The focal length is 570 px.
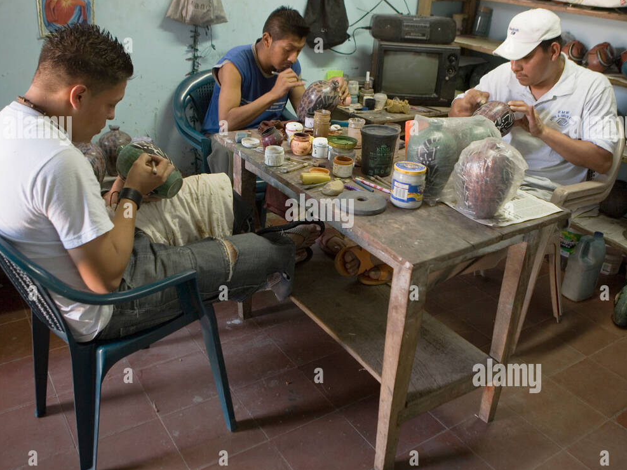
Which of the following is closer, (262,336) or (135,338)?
(135,338)

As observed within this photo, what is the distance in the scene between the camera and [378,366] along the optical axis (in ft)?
6.48

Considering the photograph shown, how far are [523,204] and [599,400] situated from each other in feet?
3.40

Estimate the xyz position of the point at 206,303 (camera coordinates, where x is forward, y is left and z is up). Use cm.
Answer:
(196, 37, -23)

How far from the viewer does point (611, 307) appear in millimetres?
3088

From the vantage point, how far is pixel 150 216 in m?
2.02

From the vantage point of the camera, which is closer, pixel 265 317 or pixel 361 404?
pixel 361 404

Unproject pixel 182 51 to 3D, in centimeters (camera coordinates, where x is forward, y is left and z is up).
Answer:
(372, 85, 119)

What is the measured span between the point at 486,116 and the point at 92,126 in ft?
4.85

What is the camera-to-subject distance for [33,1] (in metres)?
3.17

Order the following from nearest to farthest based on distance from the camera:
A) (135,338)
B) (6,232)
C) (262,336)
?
(6,232) < (135,338) < (262,336)

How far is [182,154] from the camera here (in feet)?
13.1

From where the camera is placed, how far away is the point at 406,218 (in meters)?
1.84

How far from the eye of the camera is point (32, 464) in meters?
1.96

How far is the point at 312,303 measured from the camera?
2.29m

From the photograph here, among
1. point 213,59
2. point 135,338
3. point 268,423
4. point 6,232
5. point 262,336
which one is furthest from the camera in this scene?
point 213,59

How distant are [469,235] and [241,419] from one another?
1134 millimetres

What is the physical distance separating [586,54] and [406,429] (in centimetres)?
279

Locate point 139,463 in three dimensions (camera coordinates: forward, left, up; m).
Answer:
(1.99, 0.61, -0.80)

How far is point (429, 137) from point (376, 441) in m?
1.09

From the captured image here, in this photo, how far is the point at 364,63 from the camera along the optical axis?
4502 millimetres

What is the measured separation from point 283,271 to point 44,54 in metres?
1.04

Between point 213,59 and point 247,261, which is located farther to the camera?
point 213,59
